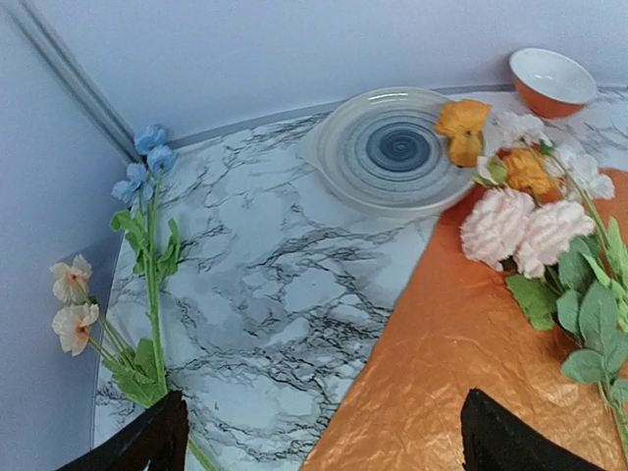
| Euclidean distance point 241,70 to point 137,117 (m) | 0.19 |
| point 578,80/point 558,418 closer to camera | point 558,418 |
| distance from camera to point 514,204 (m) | 0.23 |
